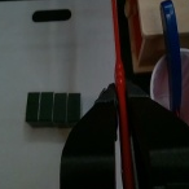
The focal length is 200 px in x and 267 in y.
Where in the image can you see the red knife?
[115,21]

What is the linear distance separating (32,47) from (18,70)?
1.67 inches

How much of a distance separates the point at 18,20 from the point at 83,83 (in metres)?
0.169

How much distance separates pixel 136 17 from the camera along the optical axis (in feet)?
1.154

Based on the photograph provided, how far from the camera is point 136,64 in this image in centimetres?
36.8

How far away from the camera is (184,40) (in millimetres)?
290

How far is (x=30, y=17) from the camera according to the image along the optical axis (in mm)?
411

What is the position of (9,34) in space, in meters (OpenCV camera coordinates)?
(-0.165, -0.089, 0.403)

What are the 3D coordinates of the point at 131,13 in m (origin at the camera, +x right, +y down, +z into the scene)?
(0.071, -0.116, 0.376)

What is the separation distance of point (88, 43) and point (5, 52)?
0.157m

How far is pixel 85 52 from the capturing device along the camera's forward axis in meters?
0.389

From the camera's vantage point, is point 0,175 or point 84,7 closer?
point 0,175

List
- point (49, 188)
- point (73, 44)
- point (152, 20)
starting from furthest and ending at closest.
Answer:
point (73, 44)
point (49, 188)
point (152, 20)

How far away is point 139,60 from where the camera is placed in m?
0.345

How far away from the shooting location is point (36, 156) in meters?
0.342

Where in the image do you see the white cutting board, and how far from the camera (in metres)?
(3, 60), 0.389 metres

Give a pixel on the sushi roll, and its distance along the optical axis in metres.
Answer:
(54, 108), 0.331 metres

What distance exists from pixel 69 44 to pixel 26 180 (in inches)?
7.51

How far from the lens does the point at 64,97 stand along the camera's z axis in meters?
0.334
